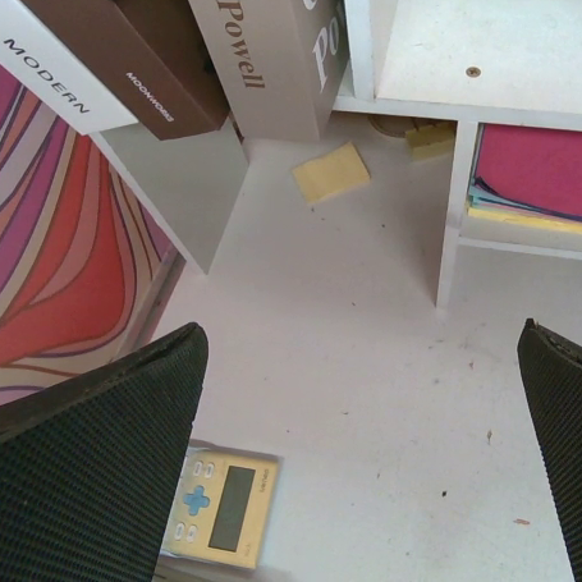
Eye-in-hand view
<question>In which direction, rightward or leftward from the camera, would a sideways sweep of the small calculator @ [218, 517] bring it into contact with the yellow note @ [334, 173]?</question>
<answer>rightward</answer>
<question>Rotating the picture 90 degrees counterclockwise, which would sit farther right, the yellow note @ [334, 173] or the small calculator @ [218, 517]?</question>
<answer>the small calculator</answer>
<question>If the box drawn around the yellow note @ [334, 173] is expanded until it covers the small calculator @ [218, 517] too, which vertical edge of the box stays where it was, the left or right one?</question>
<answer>right</answer>
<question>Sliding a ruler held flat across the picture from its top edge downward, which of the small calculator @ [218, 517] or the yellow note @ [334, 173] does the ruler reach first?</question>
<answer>the yellow note</answer>
